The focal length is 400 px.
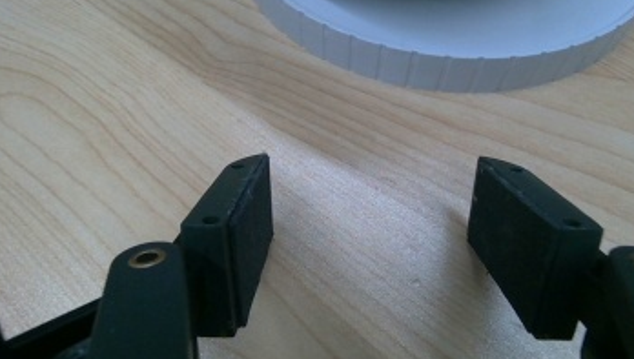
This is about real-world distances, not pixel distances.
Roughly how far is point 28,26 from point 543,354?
0.198 meters

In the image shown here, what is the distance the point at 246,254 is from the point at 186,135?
0.209ft

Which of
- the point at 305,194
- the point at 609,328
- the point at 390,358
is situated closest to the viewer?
the point at 609,328

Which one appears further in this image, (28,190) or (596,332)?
(28,190)

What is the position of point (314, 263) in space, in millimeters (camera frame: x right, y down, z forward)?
(-1, 22, 104)

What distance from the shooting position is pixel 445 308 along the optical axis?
0.318 feet

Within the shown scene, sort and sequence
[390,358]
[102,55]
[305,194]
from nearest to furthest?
[390,358]
[305,194]
[102,55]

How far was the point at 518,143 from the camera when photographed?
11.8 cm

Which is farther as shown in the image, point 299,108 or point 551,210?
point 299,108

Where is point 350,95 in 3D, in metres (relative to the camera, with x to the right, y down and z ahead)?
(0.011, -0.028, 0.130)

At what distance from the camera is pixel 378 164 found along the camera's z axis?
0.117 metres

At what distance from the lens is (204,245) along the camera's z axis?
0.067 metres

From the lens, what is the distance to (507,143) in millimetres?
118

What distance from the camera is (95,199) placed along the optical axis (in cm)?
11.6

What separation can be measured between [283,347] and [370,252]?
3.2cm

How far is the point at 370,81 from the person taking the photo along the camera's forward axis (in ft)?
0.434

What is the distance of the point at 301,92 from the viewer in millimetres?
131

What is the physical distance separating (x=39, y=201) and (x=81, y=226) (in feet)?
0.054

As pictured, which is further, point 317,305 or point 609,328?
point 317,305

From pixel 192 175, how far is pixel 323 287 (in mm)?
50

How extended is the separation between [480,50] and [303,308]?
92 mm

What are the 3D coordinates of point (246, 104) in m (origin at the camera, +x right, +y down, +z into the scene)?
(-0.023, -0.024, 0.130)

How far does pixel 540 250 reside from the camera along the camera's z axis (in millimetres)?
67
